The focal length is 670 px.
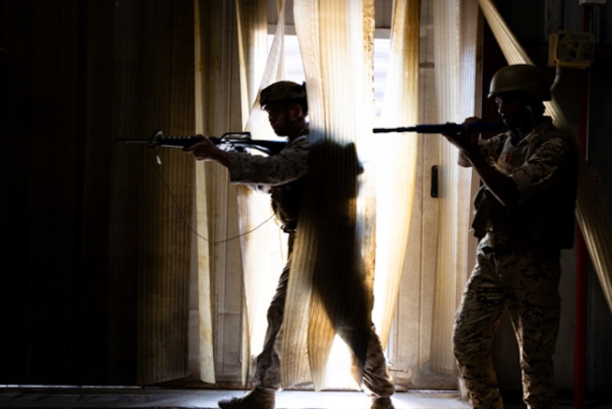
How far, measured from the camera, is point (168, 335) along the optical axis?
3632 millimetres

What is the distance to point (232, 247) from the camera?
3728mm

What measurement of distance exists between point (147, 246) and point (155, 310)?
1.14ft

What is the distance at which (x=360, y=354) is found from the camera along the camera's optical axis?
336cm

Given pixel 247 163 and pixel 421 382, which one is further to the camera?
pixel 421 382

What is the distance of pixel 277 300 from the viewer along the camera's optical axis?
11.0ft

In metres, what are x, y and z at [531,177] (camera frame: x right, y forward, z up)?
(0.89, 2.77, 0.11)

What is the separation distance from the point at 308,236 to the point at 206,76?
40.7 inches

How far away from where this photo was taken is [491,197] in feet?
9.59

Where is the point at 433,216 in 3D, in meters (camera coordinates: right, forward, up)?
(0.71, 3.88, -0.07)

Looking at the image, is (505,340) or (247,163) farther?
(505,340)

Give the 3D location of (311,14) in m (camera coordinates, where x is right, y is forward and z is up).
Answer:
(0.03, 3.40, 0.96)

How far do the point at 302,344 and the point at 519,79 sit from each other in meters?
1.59

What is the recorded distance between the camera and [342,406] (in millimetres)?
3637

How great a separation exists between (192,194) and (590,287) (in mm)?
2287

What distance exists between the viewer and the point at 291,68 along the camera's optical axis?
378cm

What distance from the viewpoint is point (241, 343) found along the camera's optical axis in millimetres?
3754

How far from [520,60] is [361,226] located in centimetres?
114

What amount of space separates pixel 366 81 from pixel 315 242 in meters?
0.86

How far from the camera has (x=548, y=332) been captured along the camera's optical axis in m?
2.89
